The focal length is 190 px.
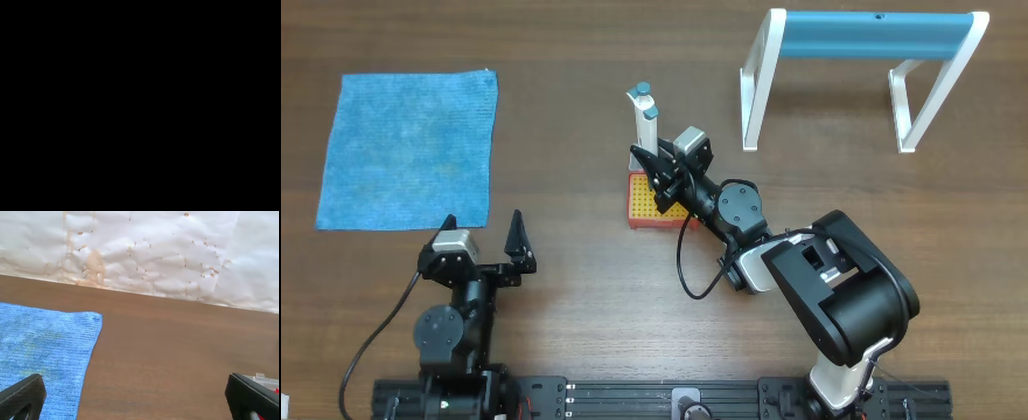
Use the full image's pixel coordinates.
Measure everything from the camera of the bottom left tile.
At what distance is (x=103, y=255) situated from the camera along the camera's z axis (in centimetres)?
56.5

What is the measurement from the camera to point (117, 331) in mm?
421

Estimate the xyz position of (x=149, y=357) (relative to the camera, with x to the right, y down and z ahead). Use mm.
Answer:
(19, 81, 365)

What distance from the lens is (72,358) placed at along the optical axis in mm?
322

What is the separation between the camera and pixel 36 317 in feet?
1.33

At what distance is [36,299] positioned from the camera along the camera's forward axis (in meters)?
0.48

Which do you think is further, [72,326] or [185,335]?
[185,335]

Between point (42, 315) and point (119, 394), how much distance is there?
0.858 feet

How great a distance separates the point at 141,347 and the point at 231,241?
41.9 centimetres

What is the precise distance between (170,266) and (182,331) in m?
0.23

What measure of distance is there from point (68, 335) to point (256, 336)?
0.47 metres

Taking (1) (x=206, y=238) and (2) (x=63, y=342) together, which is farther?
(1) (x=206, y=238)

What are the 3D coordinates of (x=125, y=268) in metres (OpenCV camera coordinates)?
(-0.045, -0.145, 0.585)

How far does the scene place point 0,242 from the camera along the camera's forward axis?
540 mm

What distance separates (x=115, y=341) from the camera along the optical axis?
0.39 m

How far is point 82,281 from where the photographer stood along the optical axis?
0.60m

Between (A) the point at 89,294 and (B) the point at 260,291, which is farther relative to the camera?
(B) the point at 260,291
